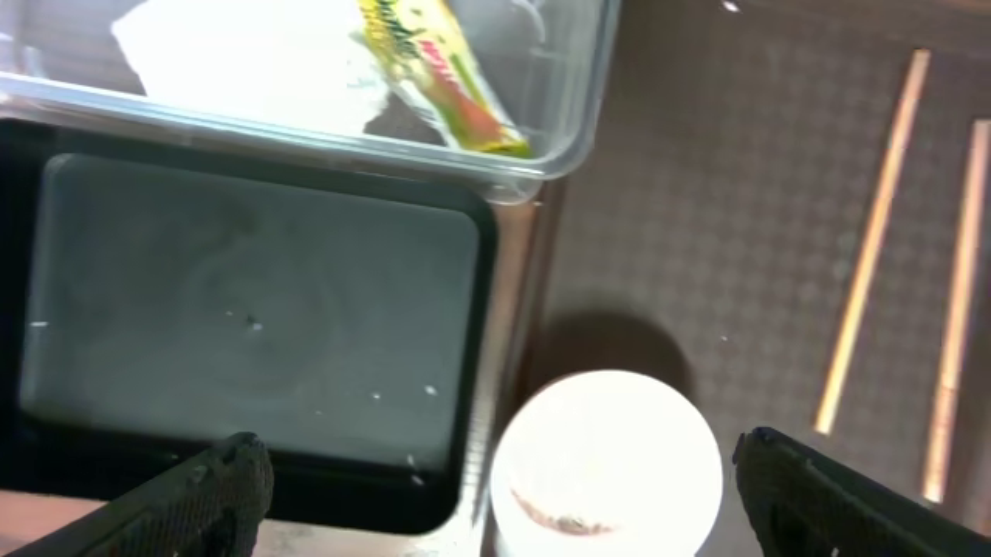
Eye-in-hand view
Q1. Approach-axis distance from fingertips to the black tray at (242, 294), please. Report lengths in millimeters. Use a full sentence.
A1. The approach depth from the fingertips to the black tray at (242, 294) is about 188mm.

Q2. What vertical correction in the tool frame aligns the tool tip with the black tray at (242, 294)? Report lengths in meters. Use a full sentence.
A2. In the tool frame, the vertical correction needed to align with the black tray at (242, 294) is 0.06m down.

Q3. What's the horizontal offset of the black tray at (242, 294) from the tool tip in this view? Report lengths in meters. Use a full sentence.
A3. The side-to-side move that centers the gripper on the black tray at (242, 294) is 0.15m to the left.

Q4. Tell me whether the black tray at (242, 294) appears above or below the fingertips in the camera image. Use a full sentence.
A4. The black tray at (242, 294) appears above the fingertips in the camera image.

